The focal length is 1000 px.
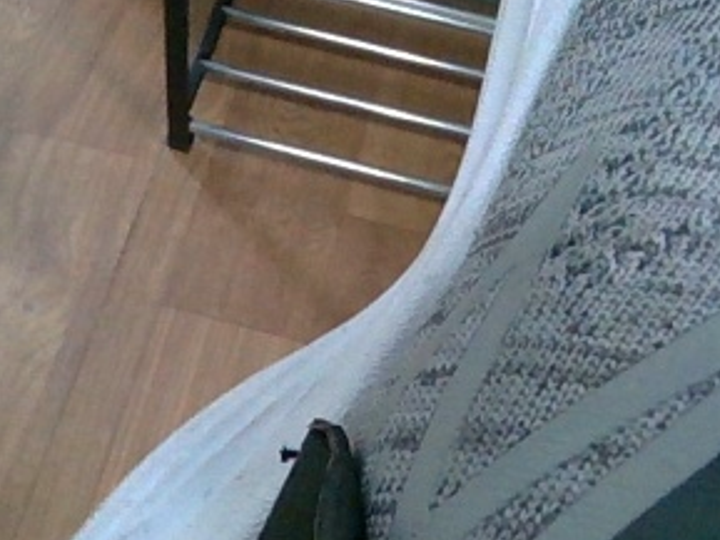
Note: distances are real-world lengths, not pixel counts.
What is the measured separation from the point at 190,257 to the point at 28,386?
0.144 meters

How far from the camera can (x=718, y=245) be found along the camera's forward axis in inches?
3.19

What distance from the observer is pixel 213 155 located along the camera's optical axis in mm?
744

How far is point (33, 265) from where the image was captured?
66.9 centimetres

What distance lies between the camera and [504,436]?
80mm

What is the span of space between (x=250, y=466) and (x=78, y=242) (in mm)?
592

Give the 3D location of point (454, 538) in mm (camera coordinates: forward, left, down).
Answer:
(76, -7, 20)

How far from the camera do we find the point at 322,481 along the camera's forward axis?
0.282ft

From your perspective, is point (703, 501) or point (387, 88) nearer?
point (703, 501)

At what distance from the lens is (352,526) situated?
0.081 meters

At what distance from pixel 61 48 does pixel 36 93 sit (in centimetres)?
5.1

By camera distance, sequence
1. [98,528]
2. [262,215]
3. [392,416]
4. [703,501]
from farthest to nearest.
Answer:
[262,215], [98,528], [392,416], [703,501]

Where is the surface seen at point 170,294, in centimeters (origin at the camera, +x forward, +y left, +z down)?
(67.6, 13.1, 1.7)

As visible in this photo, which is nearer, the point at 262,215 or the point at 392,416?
the point at 392,416

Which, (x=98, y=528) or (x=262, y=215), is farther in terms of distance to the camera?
(x=262, y=215)

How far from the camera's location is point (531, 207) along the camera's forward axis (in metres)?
0.098

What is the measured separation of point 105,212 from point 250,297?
4.84 inches

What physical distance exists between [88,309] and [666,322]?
61.7 cm

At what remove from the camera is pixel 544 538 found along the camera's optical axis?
0.236 ft

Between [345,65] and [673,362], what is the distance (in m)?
0.698

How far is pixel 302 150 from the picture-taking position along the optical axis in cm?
72.5

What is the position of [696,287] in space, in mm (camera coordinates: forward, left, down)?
(80, -26, 1)

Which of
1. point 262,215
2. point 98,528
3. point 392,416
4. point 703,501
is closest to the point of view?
point 703,501
